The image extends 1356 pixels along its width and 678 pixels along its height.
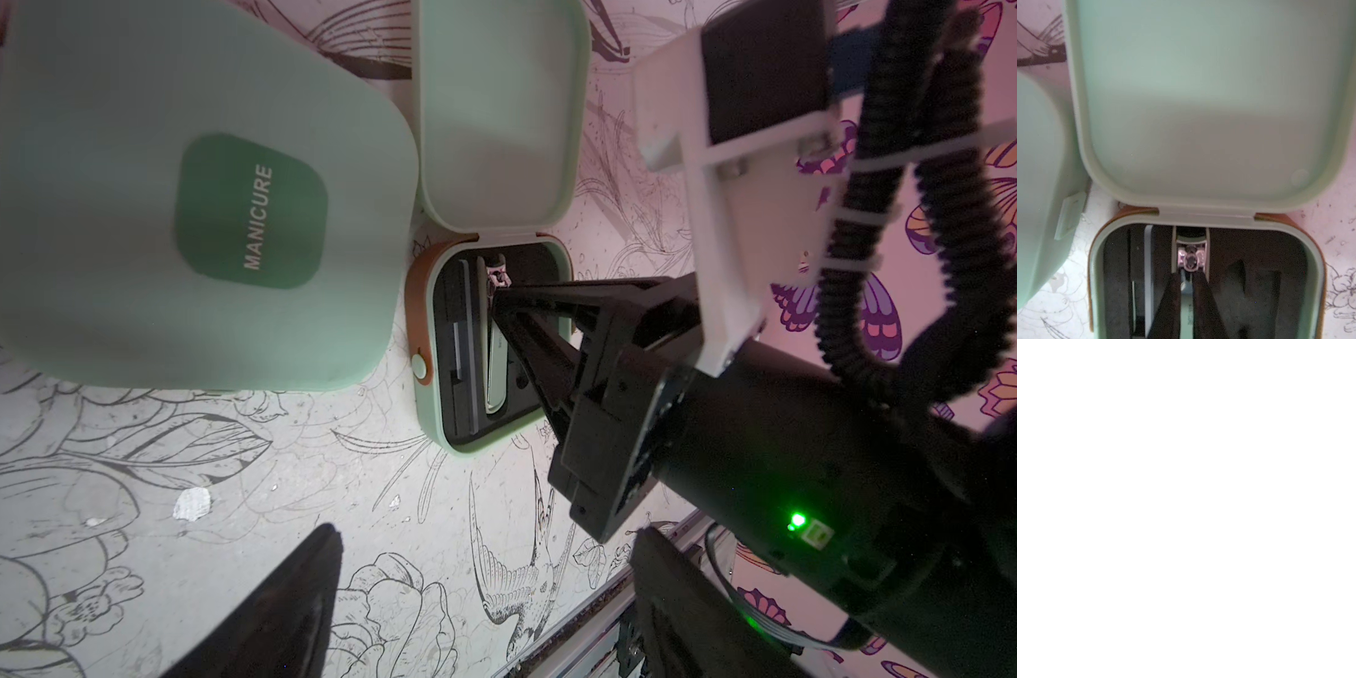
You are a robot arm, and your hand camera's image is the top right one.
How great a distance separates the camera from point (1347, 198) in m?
0.106

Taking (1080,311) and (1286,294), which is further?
(1080,311)

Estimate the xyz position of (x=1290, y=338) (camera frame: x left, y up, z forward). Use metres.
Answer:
(-0.053, -0.080, 0.106)

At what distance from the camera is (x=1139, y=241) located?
99 millimetres

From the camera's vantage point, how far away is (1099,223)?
0.378 ft

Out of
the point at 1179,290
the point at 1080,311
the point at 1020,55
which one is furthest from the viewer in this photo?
the point at 1080,311

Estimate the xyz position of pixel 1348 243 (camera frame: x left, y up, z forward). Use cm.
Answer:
(-8.6, -3.6, 11.0)

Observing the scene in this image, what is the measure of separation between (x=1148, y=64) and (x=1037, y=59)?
0.063m

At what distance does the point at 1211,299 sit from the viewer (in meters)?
0.077

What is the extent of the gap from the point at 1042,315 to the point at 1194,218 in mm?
117

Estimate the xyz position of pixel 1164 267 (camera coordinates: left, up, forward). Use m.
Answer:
(0.011, -0.044, 0.101)

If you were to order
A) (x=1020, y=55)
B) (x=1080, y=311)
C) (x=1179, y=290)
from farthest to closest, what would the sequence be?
(x=1080, y=311)
(x=1020, y=55)
(x=1179, y=290)

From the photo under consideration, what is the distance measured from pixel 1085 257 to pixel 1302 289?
116 millimetres

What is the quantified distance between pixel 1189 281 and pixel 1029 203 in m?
0.078

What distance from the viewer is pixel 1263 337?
108 millimetres

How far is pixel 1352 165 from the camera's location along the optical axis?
0.339ft

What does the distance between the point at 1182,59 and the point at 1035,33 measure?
0.078m

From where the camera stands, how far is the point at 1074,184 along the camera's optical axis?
0.314 ft

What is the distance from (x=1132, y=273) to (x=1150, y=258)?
12 millimetres

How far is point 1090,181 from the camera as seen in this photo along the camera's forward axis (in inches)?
4.37

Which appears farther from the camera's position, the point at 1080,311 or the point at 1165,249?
the point at 1080,311

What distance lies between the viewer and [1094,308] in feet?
0.337
